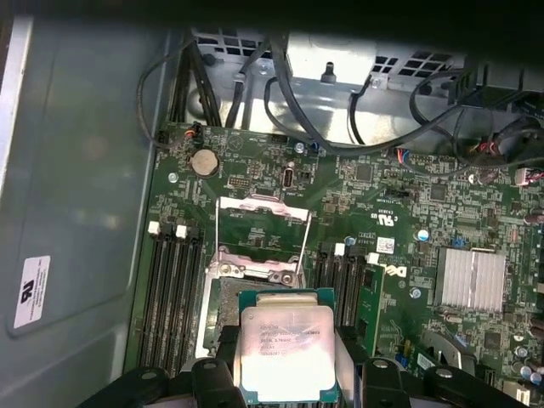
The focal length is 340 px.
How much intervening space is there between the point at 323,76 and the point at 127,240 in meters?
0.171

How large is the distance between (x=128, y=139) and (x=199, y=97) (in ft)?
0.279

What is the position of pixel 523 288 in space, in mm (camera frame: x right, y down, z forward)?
(191, 61, 252)

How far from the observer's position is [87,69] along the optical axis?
15.9 centimetres

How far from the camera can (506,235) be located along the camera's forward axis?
0.255m

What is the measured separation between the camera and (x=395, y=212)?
258 mm

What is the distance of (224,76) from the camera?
0.284 meters

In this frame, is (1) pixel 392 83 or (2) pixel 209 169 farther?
(1) pixel 392 83

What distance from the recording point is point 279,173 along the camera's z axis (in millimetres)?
262

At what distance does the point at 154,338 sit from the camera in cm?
25.2

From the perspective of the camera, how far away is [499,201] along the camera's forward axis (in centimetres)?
25.7

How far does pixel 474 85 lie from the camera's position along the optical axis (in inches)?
7.50

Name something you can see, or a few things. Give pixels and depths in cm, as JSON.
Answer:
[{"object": "cpu cover", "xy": [259, 203], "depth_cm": 26.0}]

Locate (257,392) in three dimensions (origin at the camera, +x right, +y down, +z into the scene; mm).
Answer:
(-5, 84, 152)

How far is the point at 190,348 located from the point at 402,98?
0.856 feet

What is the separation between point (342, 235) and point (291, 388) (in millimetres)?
131

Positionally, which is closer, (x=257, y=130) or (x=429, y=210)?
(x=429, y=210)
